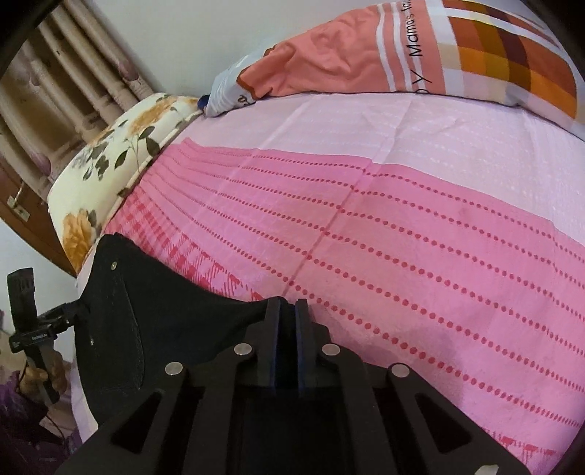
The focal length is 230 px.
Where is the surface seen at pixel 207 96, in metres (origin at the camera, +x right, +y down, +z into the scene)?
(-0.224, -0.401, 0.466)

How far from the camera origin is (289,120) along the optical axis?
26.4 centimetres

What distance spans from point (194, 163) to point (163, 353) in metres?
0.303

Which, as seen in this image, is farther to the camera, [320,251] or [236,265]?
[236,265]

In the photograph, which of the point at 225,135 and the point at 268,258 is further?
the point at 225,135

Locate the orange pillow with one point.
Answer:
(366,51)

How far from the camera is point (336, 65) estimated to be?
0.229 m

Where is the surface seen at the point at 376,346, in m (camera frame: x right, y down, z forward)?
(0.042, 0.049, 0.098)

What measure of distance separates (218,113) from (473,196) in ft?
1.684

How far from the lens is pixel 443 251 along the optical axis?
106mm

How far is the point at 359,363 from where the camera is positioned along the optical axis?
0.225ft

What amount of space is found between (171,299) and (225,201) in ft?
0.375

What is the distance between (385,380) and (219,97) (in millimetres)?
530

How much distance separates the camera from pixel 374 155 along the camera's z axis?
0.166m

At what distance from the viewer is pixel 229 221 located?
199mm

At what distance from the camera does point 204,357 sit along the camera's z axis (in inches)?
4.61

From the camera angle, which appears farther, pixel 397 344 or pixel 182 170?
pixel 182 170

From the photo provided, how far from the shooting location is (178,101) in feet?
1.541
